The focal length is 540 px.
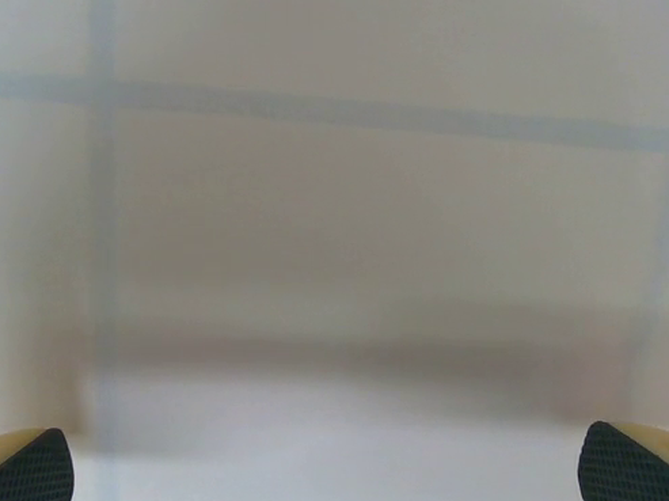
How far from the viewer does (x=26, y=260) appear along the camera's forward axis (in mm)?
93

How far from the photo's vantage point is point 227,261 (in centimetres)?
9.5

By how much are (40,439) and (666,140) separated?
0.116 meters

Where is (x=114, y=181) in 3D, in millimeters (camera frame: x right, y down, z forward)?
(-38, -12, 91)

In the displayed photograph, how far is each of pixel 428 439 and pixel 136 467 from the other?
58 millimetres

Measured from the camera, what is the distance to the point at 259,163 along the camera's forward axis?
0.092 metres

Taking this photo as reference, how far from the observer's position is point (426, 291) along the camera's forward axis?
98mm

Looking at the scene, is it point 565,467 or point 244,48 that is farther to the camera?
point 565,467

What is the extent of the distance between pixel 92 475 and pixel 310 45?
0.300 feet

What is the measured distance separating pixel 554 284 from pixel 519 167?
0.075 ft

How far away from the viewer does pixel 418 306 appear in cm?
9.9

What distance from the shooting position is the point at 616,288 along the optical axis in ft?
0.328

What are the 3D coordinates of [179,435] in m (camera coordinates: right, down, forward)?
(-0.030, 0.036, 0.103)

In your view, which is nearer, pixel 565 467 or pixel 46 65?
pixel 46 65

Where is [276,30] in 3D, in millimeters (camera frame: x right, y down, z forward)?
(-10, -36, 87)

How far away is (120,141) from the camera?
3.53 inches

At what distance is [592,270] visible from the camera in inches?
3.90

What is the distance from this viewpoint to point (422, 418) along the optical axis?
0.104 metres

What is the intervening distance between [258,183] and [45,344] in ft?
0.165

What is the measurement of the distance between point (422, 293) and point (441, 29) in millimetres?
45
